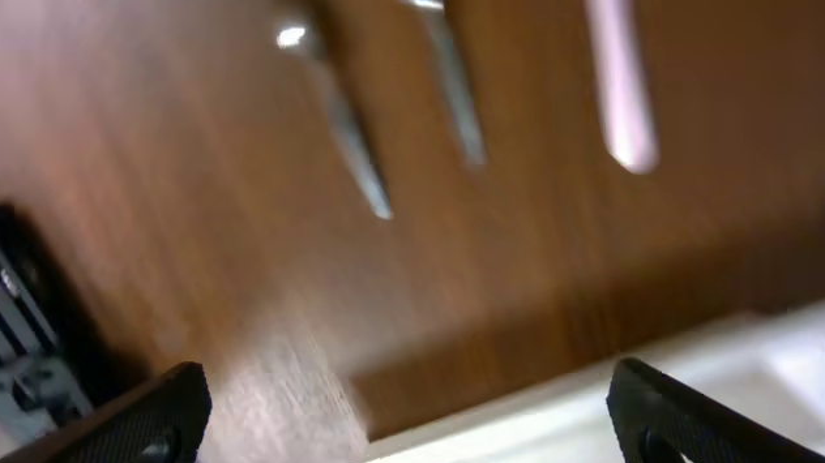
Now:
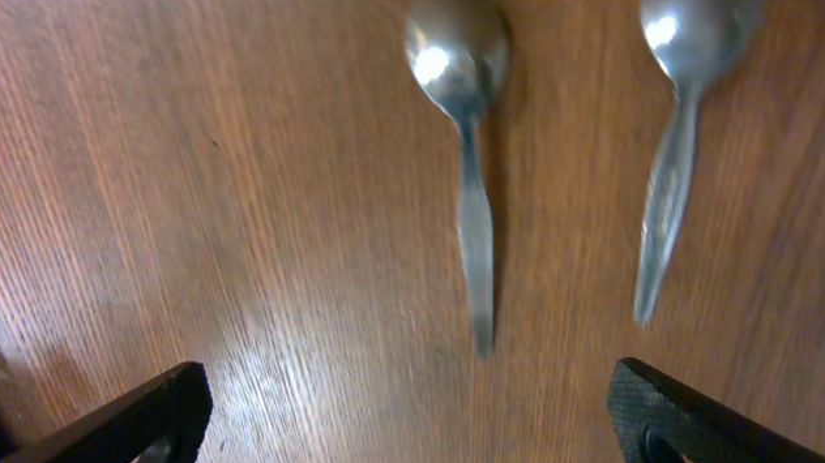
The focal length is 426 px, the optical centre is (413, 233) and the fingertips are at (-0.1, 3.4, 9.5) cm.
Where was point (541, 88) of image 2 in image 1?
[354, 35]
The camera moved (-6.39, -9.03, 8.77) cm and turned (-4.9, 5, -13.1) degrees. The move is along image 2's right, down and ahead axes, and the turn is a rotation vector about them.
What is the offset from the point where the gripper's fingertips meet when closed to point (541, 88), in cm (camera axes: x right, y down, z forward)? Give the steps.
Same point in image 1: (354, 35)
Lens distortion: small
Without the rotation = (354, 35) rotated by (4.9, -5, 13.1) degrees = (366, -27)
Parallax in x = 366 − 541 = -175 px
Pixels from centre = 366 − 413 = -47 px
Depth = (focal length × move right − pixels from centre × move ahead) ÷ parallax = (426 × (-6.39) − (-47) × 8.77) ÷ (-175) = (-2722.14 − (-412.19)) ÷ (-175) = -2309.95 ÷ (-175) = 13.2 cm
Right of the camera = (x − centre x) × depth ÷ focal length = (541 − 413) × 13.2 ÷ 426 = 4.0 cm
Down from the camera = (y − centre y) × depth ÷ focal length = (88 − 233) × 13.2 ÷ 426 = -4.5 cm
From the fingertips = (right, down, depth) − fingertips = (4.0, -4.5, 13.2) − (-0.1, 3.4, 9.5) = (4.1, -7.9, 3.7) cm
Is that point where the fingertips would close? no
